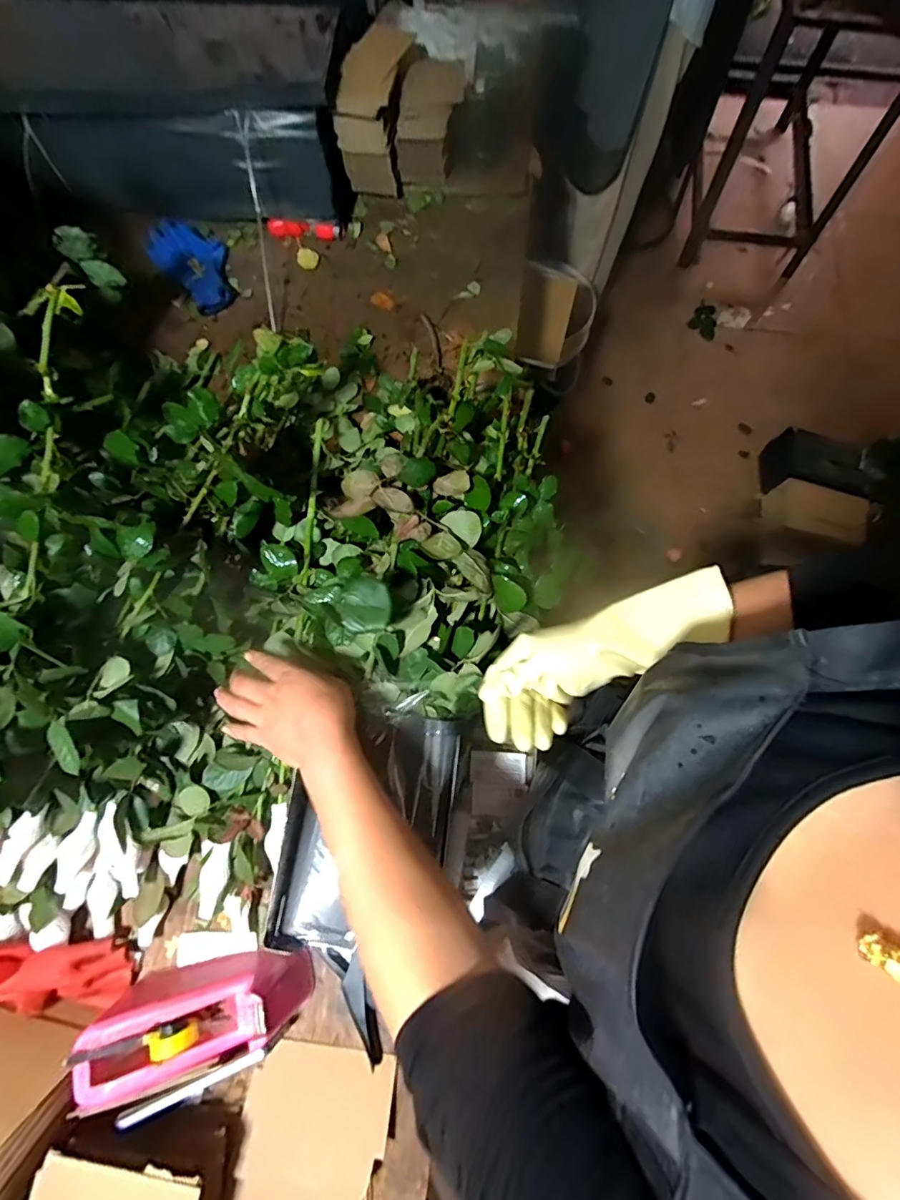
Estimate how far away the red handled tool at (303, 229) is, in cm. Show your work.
Opposite edges: (266, 228), (340, 232)
Actual size parallel to the image plane: about 12.9 cm
Size in pixels = sqrt((340 - 266)^2 + (232 - 228)^2) = 74 px
Focal length: about 500 px
Depth = focal length * actual size / size in pixels = 500 * 12.9 / 74 = 87.2 cm
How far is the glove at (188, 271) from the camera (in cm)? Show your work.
Opposite edges: (158, 224), (234, 302)
Actual size parallel to the image plane: about 18.6 cm
Size in pixels = sqrt((234 - 158)^2 + (302 - 224)^2) = 109 px
Depth = focal length * actual size / size in pixels = 500 * 18.6 / 109 = 85.3 cm
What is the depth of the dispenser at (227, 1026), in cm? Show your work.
Opposite edges: (71, 1071), (311, 960)
Actual size parallel to the image plane: about 27.9 cm
Size in pixels = sqrt((311 - 71)^2 + (1071 - 960)^2) = 264 px
Depth = focal length * actual size / size in pixels = 500 * 27.9 / 264 = 52.8 cm
